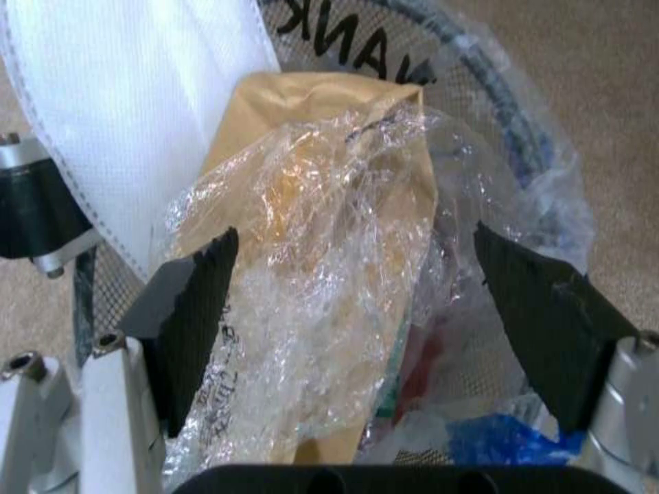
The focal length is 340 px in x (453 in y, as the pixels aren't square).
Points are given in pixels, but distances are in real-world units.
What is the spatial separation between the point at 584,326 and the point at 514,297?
1.08 inches

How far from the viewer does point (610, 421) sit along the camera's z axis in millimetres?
77

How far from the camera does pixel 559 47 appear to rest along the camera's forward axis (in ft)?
1.872

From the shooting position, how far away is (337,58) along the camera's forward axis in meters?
0.224

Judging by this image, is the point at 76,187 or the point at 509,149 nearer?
the point at 76,187

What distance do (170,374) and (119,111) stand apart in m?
0.118

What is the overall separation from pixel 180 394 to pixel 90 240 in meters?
0.115

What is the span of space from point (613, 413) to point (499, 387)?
9.9cm

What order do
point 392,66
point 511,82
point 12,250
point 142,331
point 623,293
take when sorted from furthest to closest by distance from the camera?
point 623,293 > point 392,66 > point 511,82 > point 12,250 > point 142,331

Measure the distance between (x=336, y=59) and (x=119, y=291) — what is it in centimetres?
17.2

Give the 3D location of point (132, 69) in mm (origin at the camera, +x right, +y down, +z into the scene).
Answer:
(-94, -62, 157)

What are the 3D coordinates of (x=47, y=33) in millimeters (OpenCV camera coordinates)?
(-116, -65, 136)

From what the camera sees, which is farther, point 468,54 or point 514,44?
point 514,44

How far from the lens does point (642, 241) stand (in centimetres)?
44.6

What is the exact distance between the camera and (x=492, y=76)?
0.181m

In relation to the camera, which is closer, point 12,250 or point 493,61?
point 12,250

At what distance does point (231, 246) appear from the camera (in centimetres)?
13.2

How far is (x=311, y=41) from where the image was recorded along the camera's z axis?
0.219 m

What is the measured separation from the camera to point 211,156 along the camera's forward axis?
187 mm

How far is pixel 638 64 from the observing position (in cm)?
53.7

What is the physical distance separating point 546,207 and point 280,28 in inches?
6.85

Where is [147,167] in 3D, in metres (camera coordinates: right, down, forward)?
(-0.094, -0.030, 0.169)

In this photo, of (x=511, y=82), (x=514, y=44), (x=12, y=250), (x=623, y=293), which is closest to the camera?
(x=12, y=250)
